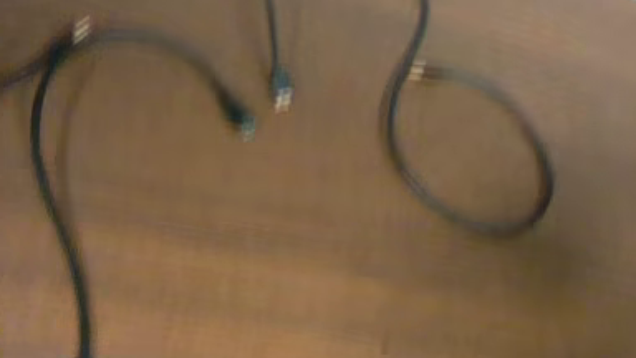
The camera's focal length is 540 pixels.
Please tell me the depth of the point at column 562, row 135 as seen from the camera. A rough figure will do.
~0.51 meters
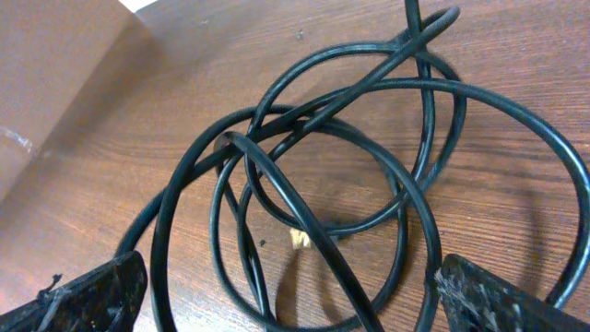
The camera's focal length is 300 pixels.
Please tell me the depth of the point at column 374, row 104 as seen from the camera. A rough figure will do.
~0.23 meters
